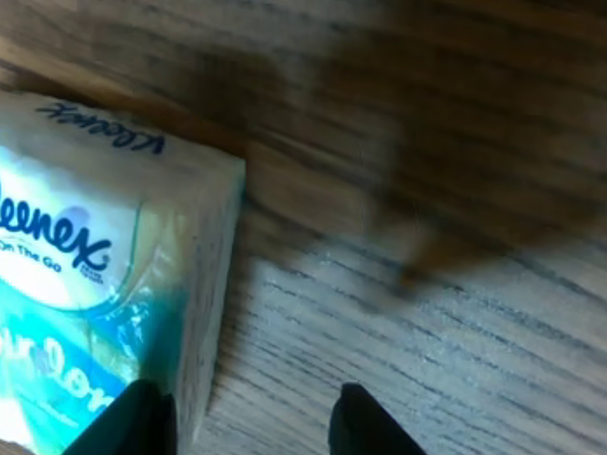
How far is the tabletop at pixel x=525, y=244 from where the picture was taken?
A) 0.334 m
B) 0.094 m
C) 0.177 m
B
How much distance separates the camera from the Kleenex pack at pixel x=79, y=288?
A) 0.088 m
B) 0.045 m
A
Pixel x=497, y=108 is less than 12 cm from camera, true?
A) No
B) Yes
B
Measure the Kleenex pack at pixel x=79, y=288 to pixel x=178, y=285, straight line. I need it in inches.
0.6 in
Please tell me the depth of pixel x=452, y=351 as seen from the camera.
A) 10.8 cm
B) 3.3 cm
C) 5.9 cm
A
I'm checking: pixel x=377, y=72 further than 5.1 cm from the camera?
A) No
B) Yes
B
